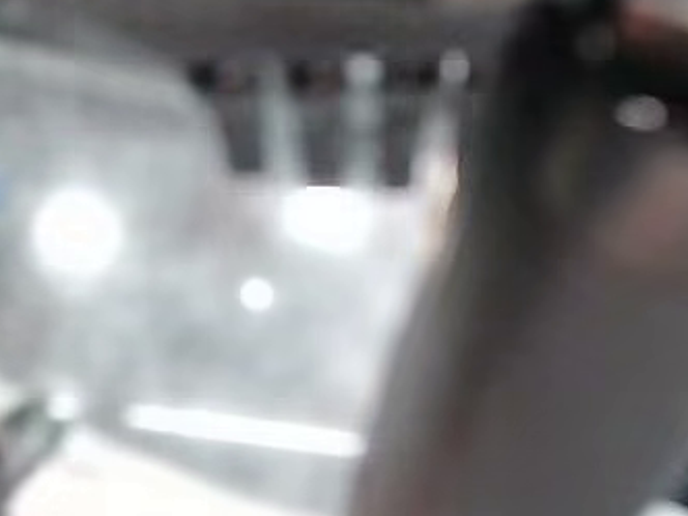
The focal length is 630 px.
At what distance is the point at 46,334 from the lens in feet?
2.095

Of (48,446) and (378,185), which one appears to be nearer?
(378,185)

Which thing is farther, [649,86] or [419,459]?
[419,459]

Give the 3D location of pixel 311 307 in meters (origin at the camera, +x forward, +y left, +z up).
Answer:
(0.775, 0.039, -0.061)

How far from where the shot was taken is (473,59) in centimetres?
7.5

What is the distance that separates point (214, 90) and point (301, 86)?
1.8 centimetres

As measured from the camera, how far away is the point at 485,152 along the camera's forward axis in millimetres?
62

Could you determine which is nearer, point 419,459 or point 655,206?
point 655,206

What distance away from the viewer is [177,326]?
694mm

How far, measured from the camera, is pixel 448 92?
4.88 inches

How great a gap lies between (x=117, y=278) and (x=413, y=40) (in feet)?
2.102

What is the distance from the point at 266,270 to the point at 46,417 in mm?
268

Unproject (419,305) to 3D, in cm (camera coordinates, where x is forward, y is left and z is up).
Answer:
(7.5, -0.9, -0.6)

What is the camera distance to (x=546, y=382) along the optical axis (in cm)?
6.2

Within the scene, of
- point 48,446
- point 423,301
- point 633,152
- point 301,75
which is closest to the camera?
point 633,152

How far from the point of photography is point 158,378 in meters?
0.690

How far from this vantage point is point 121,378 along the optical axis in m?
0.673

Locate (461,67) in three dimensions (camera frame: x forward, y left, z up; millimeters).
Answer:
(116, -22, 36)

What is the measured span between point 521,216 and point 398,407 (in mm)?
33

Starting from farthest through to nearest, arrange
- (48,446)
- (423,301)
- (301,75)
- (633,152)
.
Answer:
(48,446) > (301,75) > (423,301) > (633,152)

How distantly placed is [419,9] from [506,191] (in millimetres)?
20

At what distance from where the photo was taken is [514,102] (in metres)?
0.059
